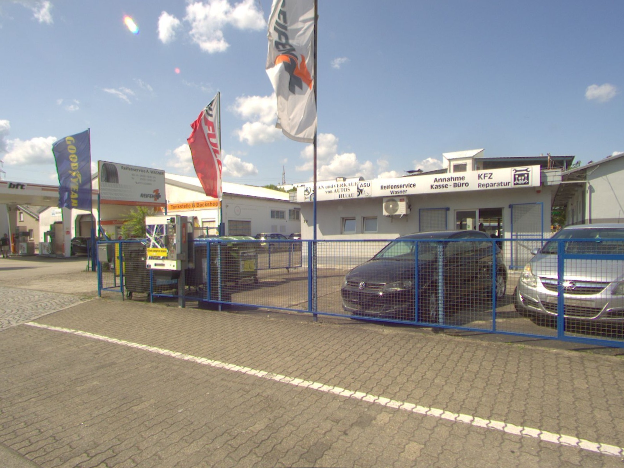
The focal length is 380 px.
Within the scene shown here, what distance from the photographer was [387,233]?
1524 cm

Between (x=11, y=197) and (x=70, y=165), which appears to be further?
(x=11, y=197)

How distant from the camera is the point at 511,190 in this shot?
1299 cm

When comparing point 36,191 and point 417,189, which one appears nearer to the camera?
point 417,189

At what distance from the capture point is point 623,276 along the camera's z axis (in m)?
4.88

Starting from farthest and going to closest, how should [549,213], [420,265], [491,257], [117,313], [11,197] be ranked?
[11,197] → [549,213] → [117,313] → [420,265] → [491,257]

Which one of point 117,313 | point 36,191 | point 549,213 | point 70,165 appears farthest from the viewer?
point 36,191

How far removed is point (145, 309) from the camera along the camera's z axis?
7.29m

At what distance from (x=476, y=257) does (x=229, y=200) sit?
27178mm

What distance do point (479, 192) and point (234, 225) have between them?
70.2 feet

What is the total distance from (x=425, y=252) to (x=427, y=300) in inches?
35.0

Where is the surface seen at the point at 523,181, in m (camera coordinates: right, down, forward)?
(6.64, -1.60, 12.15)

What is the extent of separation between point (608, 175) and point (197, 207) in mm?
30517

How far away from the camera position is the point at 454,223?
14.0 m

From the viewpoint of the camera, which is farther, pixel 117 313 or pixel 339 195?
pixel 339 195

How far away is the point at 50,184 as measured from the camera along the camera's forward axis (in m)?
26.5

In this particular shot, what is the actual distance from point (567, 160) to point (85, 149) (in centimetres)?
7657

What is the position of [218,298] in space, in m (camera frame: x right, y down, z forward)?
(-1.76, 1.16, 7.20)

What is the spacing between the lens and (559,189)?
12949 millimetres

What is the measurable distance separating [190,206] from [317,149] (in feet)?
90.4

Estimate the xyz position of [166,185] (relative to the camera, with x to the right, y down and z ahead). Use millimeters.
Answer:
(-4150, -1317, 10928)

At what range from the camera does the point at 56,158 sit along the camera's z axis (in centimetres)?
1648

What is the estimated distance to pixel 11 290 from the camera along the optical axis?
1036 cm
